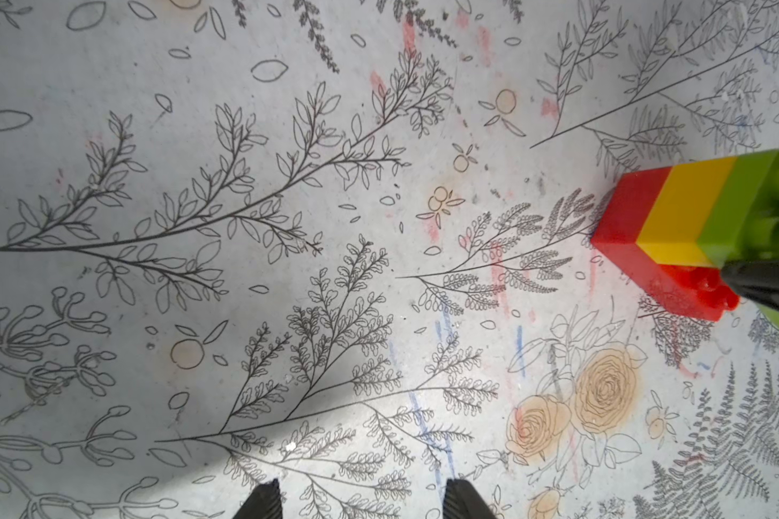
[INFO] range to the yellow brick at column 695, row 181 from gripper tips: 6 in
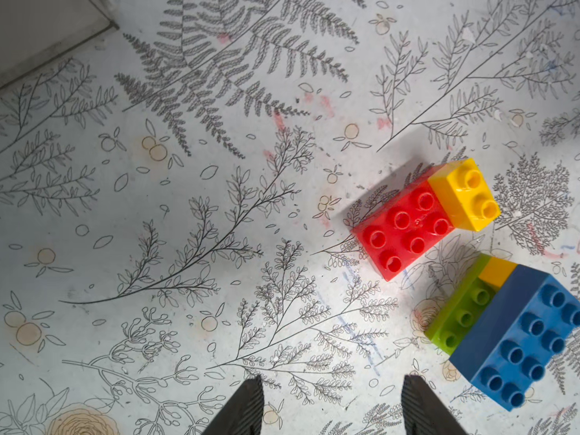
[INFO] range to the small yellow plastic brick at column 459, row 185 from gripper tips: 4 in
